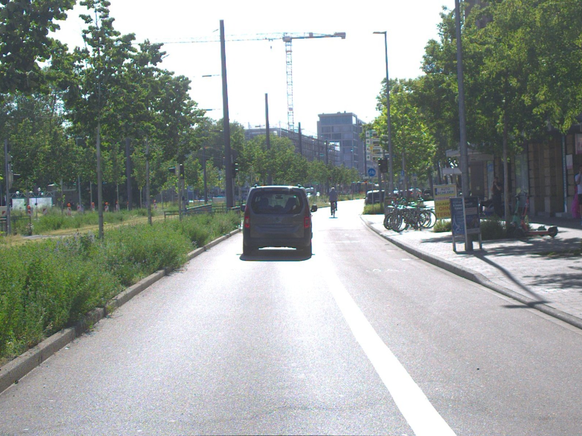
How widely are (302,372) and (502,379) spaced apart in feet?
5.82

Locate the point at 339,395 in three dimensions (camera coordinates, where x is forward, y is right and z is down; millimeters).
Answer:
(9547, 374, 1353)

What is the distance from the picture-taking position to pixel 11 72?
50.7 feet

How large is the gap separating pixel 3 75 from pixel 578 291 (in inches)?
335

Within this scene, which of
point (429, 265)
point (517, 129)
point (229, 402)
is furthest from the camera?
point (517, 129)

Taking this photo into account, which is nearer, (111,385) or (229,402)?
(229,402)

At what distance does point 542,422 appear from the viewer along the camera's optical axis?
27.6 feet

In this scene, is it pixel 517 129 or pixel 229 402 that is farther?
pixel 517 129

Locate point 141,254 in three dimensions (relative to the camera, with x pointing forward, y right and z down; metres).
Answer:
(23.45, -2.82, 0.68)

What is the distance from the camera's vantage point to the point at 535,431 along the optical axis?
26.4 feet

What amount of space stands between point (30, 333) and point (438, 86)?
30707 mm

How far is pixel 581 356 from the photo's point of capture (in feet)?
38.3

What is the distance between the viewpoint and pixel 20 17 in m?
14.9

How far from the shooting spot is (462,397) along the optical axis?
9.42 metres

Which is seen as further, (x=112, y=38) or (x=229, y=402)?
(x=112, y=38)

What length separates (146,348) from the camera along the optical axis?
1253 cm

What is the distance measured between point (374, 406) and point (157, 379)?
7.21 feet

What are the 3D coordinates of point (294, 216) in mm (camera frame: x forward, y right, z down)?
(31268, 94, -45)

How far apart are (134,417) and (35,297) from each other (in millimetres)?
3389

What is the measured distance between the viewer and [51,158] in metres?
68.4

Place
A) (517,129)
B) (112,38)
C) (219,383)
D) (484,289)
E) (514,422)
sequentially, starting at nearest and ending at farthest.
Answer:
(514,422) < (219,383) < (484,289) < (112,38) < (517,129)

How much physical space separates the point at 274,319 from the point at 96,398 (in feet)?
19.4

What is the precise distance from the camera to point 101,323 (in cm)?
1420
